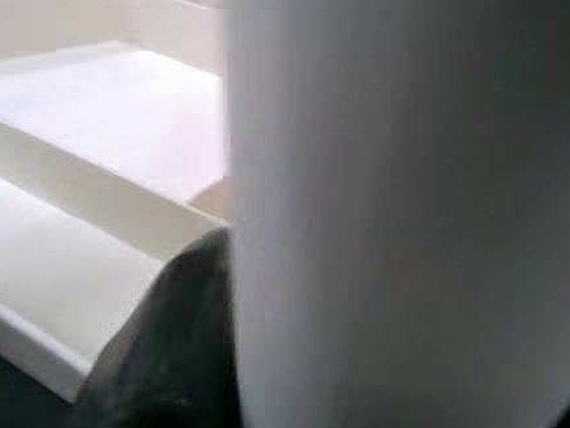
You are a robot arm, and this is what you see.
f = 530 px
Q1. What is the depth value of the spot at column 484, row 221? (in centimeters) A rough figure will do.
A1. 5

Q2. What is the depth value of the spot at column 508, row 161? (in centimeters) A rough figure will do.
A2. 5

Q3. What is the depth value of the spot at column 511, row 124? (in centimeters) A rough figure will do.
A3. 5

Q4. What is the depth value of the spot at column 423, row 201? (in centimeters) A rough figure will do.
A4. 5

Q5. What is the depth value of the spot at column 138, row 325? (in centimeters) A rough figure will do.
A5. 6

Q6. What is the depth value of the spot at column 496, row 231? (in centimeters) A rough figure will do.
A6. 5

